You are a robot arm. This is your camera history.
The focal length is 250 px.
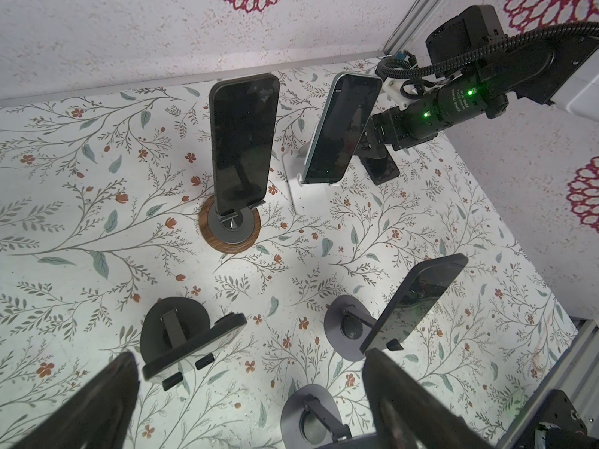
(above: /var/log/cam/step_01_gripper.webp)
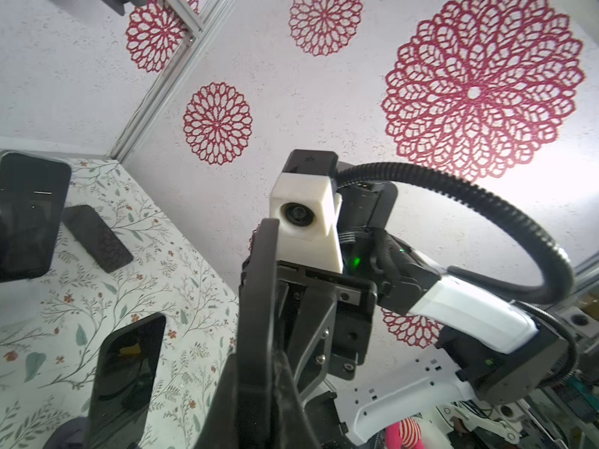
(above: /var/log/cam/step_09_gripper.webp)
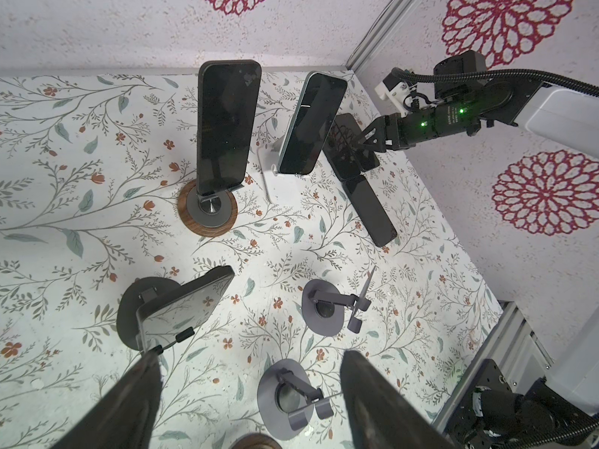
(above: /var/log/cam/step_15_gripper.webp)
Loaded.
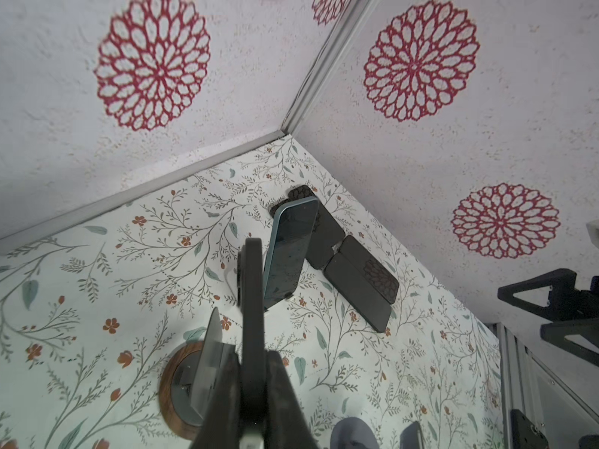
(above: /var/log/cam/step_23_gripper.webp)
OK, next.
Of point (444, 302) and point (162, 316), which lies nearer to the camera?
point (162, 316)
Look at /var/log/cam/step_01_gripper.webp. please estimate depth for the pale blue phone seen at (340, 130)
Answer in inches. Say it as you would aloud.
fourteen inches
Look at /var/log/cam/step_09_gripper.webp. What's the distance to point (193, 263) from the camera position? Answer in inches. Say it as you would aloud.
twenty-five inches
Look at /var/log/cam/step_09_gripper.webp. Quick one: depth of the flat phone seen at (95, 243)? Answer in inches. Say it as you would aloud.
sixteen inches
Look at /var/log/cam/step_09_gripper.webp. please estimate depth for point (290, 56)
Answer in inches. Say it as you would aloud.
twenty-five inches
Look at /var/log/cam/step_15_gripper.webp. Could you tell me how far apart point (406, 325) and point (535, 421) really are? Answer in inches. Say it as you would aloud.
seven inches
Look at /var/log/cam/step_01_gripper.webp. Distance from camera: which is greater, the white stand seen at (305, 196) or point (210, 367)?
the white stand seen at (305, 196)
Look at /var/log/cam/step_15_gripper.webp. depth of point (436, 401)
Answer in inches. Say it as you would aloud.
nineteen inches
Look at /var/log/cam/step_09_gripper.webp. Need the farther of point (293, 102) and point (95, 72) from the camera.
point (293, 102)
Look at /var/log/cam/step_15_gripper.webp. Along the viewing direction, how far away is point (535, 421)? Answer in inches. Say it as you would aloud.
seventeen inches
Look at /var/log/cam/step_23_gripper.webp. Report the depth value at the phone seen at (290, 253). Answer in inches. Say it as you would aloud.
thirteen inches
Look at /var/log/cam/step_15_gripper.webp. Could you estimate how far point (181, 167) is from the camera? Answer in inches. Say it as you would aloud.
fifteen inches
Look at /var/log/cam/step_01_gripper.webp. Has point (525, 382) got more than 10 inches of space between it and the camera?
yes
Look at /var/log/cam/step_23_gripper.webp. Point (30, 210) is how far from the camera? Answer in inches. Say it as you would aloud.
eleven inches
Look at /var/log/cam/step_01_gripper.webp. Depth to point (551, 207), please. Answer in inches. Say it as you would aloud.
twenty-five inches
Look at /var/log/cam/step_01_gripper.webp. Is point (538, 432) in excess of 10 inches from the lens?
yes
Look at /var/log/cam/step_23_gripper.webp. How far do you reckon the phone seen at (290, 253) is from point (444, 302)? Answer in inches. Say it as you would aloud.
twenty inches
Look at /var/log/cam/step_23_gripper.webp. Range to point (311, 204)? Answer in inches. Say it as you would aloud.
twelve inches
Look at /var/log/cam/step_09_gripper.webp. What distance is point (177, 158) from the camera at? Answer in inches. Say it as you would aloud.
twenty-eight inches
